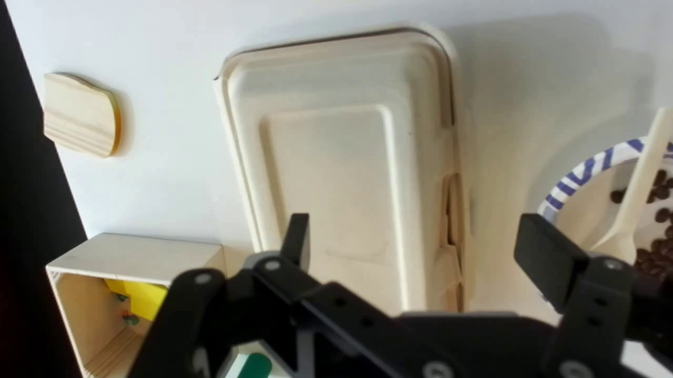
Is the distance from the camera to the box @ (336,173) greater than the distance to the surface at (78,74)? No
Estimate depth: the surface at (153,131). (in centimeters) 33.2cm
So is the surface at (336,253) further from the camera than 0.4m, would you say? No
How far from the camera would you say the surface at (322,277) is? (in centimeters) 26.3cm
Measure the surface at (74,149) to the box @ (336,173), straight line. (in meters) 0.267m
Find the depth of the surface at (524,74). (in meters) 0.258m
